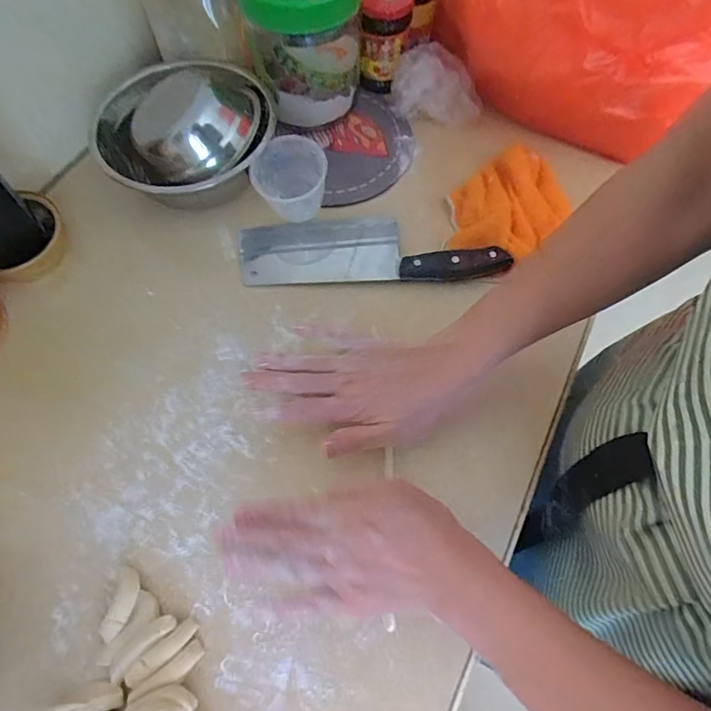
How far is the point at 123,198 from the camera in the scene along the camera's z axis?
509 millimetres

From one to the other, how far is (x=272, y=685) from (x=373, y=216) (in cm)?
43.0

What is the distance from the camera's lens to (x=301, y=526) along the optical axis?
32.4 cm

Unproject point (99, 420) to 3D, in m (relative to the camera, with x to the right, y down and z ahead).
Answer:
(-0.226, 0.057, 0.425)

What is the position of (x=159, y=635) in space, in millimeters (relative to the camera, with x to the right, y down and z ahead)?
(-139, 198, 341)

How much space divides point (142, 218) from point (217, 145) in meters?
0.112

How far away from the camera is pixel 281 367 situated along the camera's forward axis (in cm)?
40.0

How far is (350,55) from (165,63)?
21.8 centimetres

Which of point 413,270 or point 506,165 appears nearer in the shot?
point 413,270

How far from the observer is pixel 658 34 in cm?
40.9

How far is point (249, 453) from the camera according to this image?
417 millimetres

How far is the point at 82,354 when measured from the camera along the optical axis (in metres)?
0.454

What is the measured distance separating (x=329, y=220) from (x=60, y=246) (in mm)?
279

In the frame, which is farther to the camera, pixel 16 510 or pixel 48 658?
pixel 16 510

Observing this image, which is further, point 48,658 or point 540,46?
point 540,46

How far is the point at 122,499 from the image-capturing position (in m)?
0.399

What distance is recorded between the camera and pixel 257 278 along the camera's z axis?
489 millimetres

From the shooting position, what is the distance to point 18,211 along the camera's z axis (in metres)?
0.466

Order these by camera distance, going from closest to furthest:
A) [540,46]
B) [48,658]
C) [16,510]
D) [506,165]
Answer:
1. [48,658]
2. [16,510]
3. [540,46]
4. [506,165]

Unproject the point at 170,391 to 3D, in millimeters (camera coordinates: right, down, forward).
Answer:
(-168, 33, 439)

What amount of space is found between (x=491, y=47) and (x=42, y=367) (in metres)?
0.549

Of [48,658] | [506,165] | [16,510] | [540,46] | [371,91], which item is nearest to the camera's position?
[48,658]

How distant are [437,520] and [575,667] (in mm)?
107
